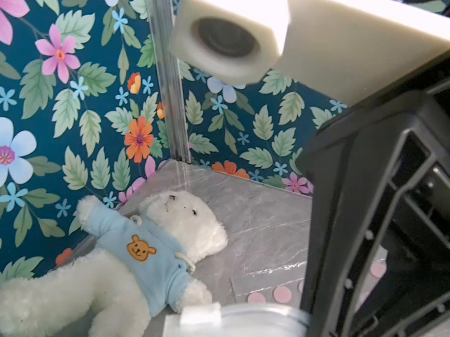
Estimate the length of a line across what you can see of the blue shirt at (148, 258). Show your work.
Physical size ~ 15.6 cm
Opposite edges: (110, 208), (179, 298)
Size in the image = sqrt((179 - 110)**2 + (298 - 208)**2) = 113 px
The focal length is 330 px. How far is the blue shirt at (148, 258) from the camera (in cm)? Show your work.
Distance = focal length * physical size / size in the image = 330 * 15.6 / 113 = 45.6 cm
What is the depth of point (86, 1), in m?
0.487
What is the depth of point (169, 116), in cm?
73.0
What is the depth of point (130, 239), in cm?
44.5
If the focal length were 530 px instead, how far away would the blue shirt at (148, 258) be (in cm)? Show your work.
Distance = focal length * physical size / size in the image = 530 * 15.6 / 113 = 73.2 cm
